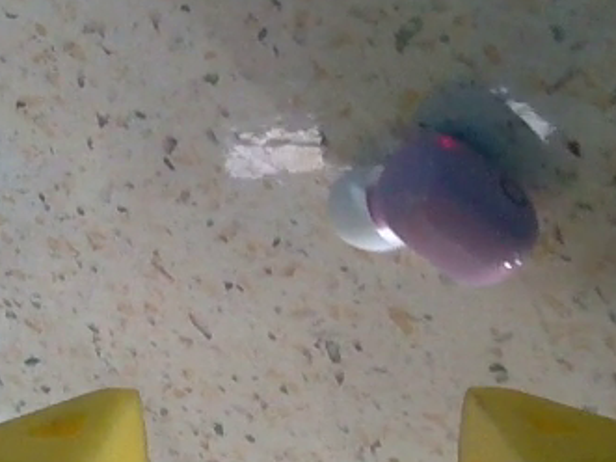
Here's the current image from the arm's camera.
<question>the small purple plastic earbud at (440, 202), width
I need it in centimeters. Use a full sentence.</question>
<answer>The span of the small purple plastic earbud at (440, 202) from edge to edge is 1.5 cm.</answer>
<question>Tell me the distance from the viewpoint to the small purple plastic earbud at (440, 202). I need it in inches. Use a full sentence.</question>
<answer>In camera coordinates, the small purple plastic earbud at (440, 202) has a depth of 3.5 in.</answer>
